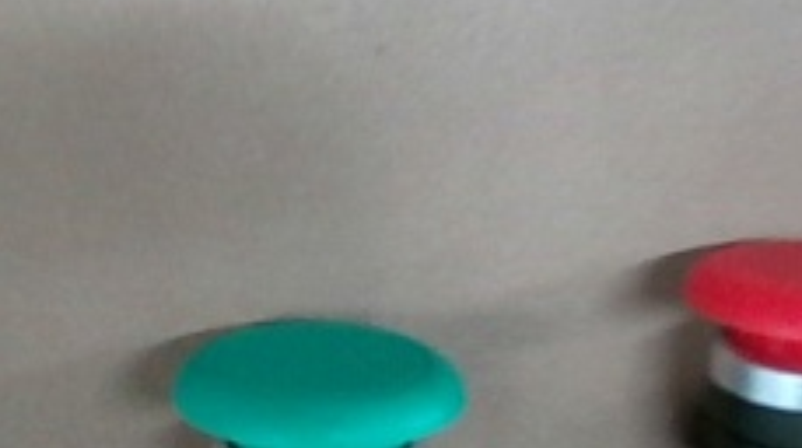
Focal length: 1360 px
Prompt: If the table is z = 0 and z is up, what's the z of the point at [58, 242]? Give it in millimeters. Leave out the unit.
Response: 0

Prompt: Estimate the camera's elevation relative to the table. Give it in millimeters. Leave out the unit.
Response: 193

